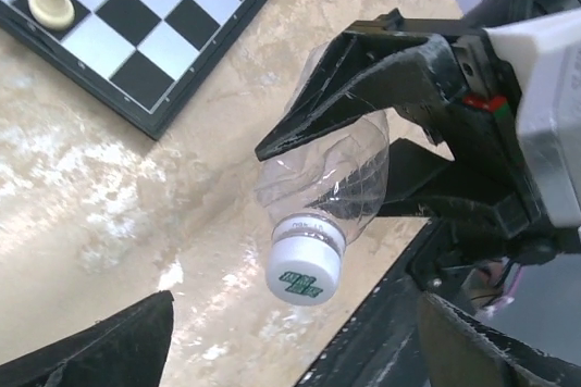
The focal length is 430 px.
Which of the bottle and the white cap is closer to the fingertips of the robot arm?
The white cap.
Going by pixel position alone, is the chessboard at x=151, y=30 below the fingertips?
No.
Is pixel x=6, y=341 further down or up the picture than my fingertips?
Down.
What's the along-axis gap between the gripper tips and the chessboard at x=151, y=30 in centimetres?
About 25.0 centimeters.
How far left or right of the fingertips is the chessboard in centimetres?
Left 11.7 centimeters.
